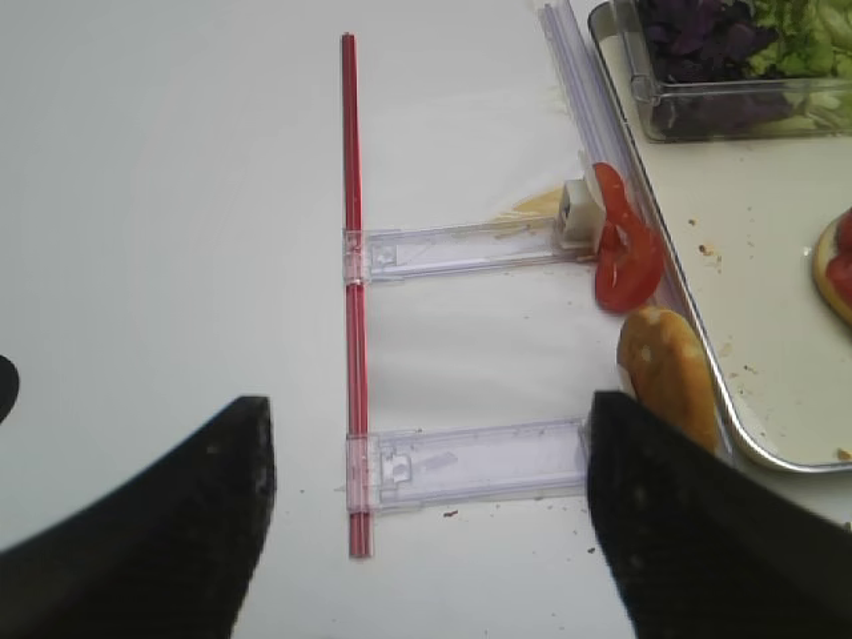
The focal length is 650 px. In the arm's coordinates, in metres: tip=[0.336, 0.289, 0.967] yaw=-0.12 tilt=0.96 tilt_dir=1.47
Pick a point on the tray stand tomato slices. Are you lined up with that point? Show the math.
Tray stand tomato slices: at (625, 245)
Going straight down, the gripper lands at: (436, 610)
Error right in the picture ≈ 0.112 m
Error up in the picture ≈ 0.185 m
Picture right, in the arm's axes = (cos(yaw), sin(yaw)) = (cos(-0.12), sin(-0.12)) = (0.993, -0.120)
Picture up, in the arm's axes = (-sin(yaw), cos(yaw)) = (0.120, 0.993)
Move = error right × picture right + error up × picture up = 0.112 × (0.993, -0.120) + 0.185 × (0.120, 0.993) = (0.133, 0.170) m
Target = tip + move = (0.336, 0.289) + (0.133, 0.170) = (0.469, 0.459) m
Distance to move = √(0.133² + 0.170²) = 0.216 m
Lined up (within 0.02 m)? 0.216 ≥ 0.02, so no
